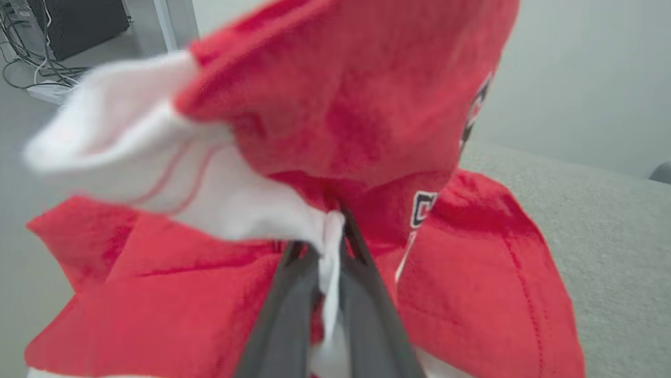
distance from the surface at (528, 11) to the surface at (628, 284) is roughly 18.2 inches
distance from the surface at (541, 207) to the surface at (73, 18) is roughly 68.0 inches
distance from the surface at (19, 11) to the surface at (12, 246) is roughly 41.2 inches
